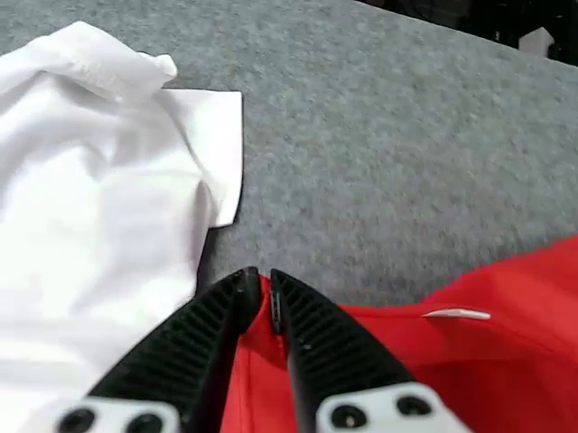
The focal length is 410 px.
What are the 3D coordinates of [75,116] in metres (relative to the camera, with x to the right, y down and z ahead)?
(-0.125, -0.058, 0.254)

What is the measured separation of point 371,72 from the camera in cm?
34.1

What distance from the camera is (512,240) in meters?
0.295

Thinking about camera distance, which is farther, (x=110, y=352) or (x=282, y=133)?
(x=282, y=133)

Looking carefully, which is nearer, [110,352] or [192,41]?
[110,352]

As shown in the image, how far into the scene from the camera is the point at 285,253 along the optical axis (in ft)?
0.932

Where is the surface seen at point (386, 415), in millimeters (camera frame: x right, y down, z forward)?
(19, 36, 72)

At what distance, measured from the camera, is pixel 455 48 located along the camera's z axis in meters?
0.352

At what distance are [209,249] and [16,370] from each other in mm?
126

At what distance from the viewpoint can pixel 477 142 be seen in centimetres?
32.2

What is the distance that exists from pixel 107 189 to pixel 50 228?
0.126ft

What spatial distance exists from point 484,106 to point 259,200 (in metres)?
0.199

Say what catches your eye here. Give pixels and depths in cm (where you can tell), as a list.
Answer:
- crumpled white shirt (82, 207): 24.4 cm
- red shirt (424, 362)

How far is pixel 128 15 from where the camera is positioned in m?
0.351

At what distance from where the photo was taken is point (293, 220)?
11.55 inches

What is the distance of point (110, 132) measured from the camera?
0.859 feet

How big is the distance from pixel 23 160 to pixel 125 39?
147 millimetres
